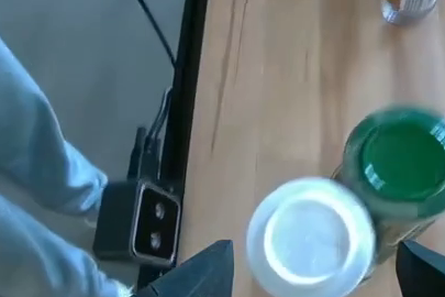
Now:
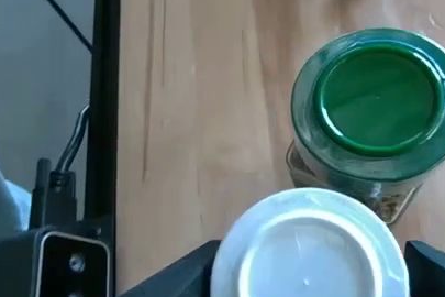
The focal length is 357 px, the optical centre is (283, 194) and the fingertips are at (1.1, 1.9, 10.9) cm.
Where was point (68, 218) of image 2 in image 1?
[154, 175]
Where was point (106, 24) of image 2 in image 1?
[193, 21]
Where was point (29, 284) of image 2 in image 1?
[130, 219]
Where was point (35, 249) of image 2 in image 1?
[137, 194]
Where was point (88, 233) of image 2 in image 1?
[167, 190]
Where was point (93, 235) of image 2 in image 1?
[170, 193]
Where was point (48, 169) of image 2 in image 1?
[144, 135]
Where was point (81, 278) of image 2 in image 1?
[160, 224]
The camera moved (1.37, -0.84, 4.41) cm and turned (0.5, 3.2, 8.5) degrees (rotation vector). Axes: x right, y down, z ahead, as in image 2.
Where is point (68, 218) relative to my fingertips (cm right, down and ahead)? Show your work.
Match in image 1: (154, 175)
Lens distortion: small
Corrected for the turn = (154, 175) rotated by (-0.5, -3.2, -8.5) degrees = (130, 199)
Parallax in x = 130 - 68 = 62 px
Pixels from centre = 130 - 283 = -153 px
Depth = (focal length * move right - pixels from centre * move ahead) / parallax = (357 * 1.37 - (-153) * 4.41) / 62 = (489.09 - (-674.73)) / 62 = 1163.82 / 62 = 18.8 cm
Right of the camera = (x - centre x) * depth / focal length = (68 - 283) * 18.8 / 357 = -11.3 cm
Down from the camera = (y - centre y) * depth / focal length = (218 - 194) * 18.8 / 357 = 1.3 cm
Offset = (right, down, depth) - fingertips = (-11.3, 1.3, 18.8) - (1.1, 1.9, 10.9) = (-12.4, -0.6, 7.9) cm
If I closed now, would that point be between the fingertips? no
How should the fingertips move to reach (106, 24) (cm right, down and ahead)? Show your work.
Match in image 1: (193, 21)
Lens distortion: small
Corrected for the turn = (193, 21) rotated by (-0.5, -3.2, -8.5) degrees = (147, 39)
Parallax in x = 147 - 106 = 41 px
Pixels from centre = 147 - 283 = -136 px
Depth = (focal length * move right - pixels from centre * move ahead) / parallax = (357 * 1.37 - (-136) * 4.41) / 41 = (489.09 - (-599.76)) / 41 = 1088.85 / 41 = 26.6 cm
Right of the camera ≈ -13.4 cm
Down from the camera ≈ -12.8 cm
Offset = (right, down, depth) - fingertips = (-13.4, -12.8, 26.6) - (1.1, 1.9, 10.9) = (-14.5, -14.7, 15.7) cm
If I closed now, would that point be between the fingertips? no
